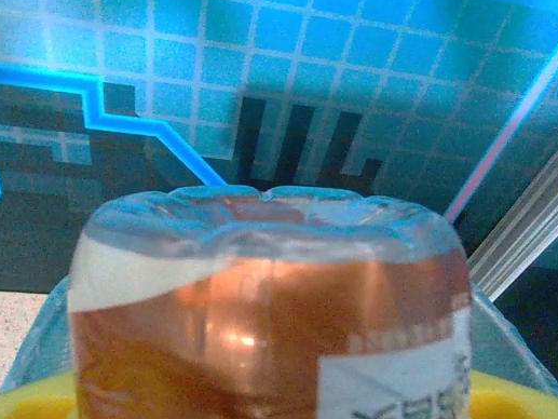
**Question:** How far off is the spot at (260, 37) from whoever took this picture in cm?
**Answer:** 32.0 centimetres

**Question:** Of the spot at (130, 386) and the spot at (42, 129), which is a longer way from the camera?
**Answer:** the spot at (42, 129)

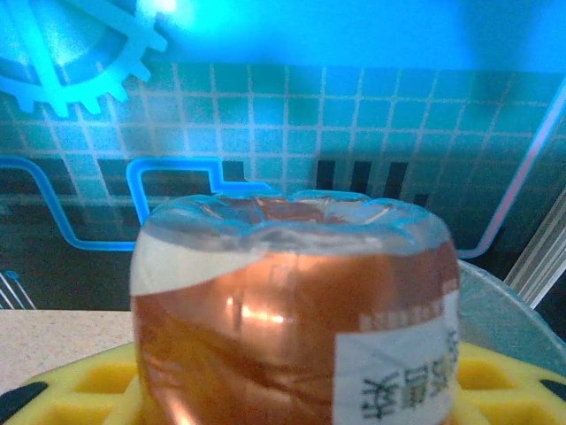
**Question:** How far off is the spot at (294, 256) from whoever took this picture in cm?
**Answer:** 5.3 centimetres

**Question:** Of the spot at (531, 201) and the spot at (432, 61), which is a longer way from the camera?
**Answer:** the spot at (531, 201)

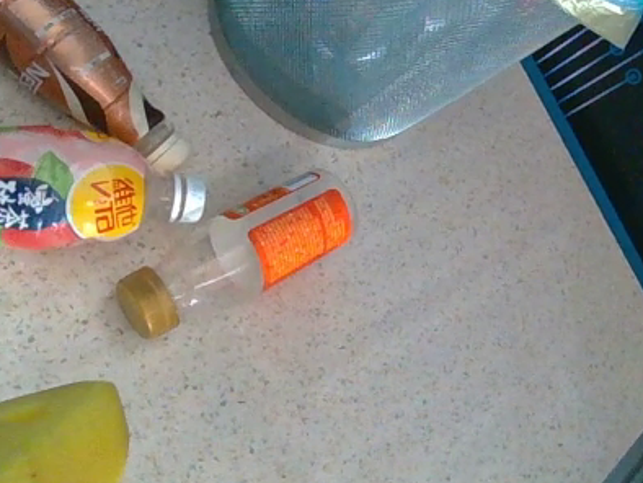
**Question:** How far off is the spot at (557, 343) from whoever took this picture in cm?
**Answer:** 58.6 centimetres

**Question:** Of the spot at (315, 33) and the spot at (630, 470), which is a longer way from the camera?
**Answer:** the spot at (630, 470)

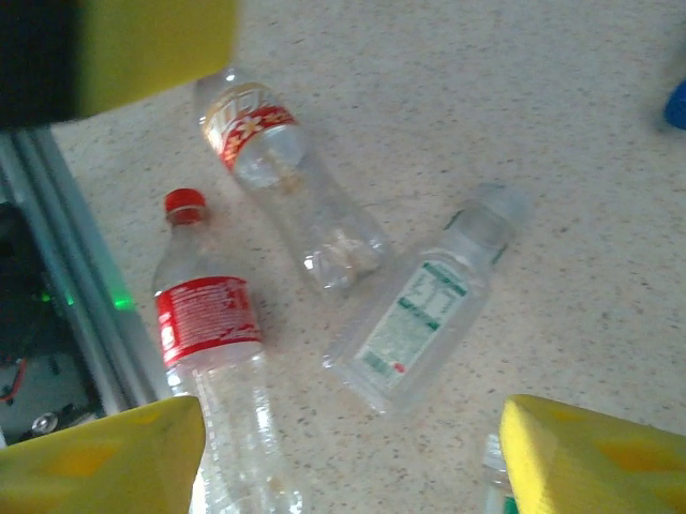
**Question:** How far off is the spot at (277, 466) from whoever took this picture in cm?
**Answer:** 28.2 centimetres

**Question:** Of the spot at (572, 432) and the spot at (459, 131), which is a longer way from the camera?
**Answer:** the spot at (459, 131)

